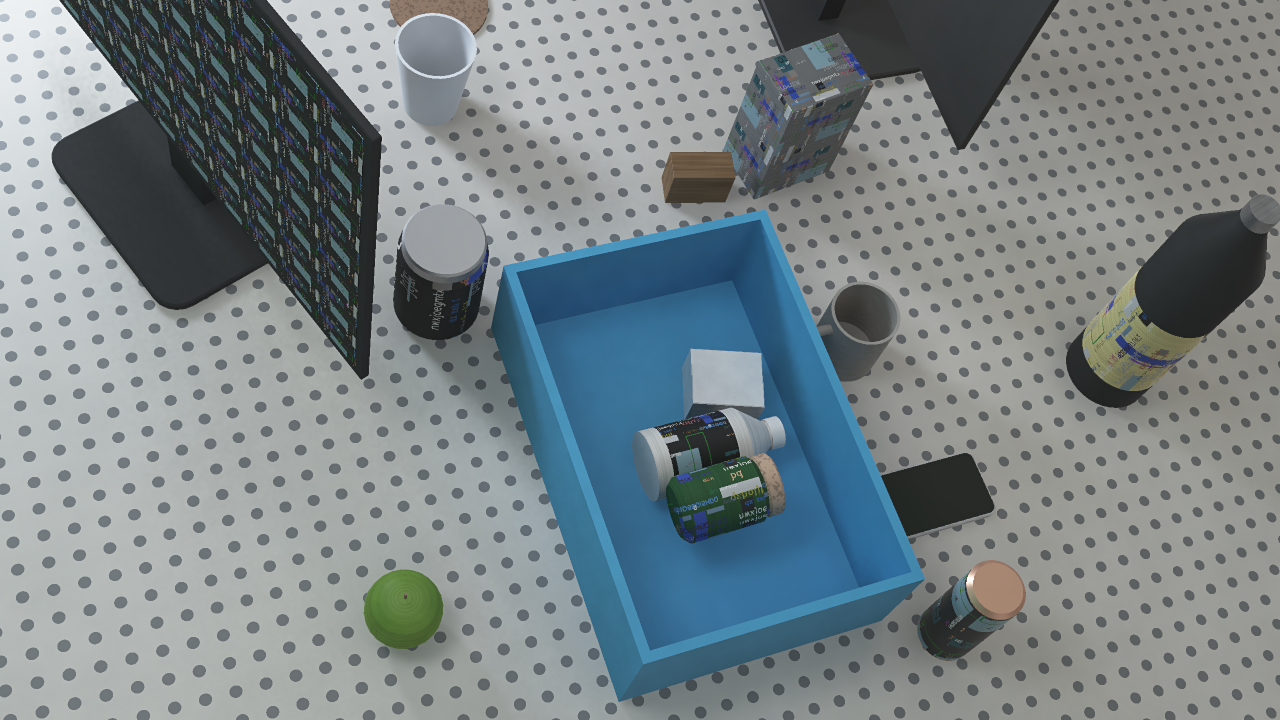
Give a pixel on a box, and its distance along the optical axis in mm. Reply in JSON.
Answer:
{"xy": [722, 382], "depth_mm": 1470}

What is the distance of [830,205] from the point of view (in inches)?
64.53

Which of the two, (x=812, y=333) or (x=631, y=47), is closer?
(x=812, y=333)

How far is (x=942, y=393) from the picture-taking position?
5.120 ft

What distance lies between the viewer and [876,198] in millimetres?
1654

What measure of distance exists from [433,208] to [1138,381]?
0.71 metres

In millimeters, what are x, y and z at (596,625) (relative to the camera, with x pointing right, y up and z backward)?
(-38, -234, -1374)

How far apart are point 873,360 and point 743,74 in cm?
37.7

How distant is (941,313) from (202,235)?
0.74 meters

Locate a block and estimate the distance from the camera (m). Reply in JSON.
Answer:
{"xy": [698, 177], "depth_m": 1.567}

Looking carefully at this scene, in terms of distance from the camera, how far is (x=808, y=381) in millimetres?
1450

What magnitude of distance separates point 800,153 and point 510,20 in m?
0.35

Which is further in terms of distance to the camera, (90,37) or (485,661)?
(90,37)

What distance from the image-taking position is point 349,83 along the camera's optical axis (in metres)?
1.60

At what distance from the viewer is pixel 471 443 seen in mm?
1446

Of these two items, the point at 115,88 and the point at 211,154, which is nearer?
the point at 211,154

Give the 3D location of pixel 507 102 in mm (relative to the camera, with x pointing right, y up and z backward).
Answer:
(-138, 268, -1625)

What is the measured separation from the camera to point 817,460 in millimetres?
1472

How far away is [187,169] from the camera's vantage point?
4.830ft
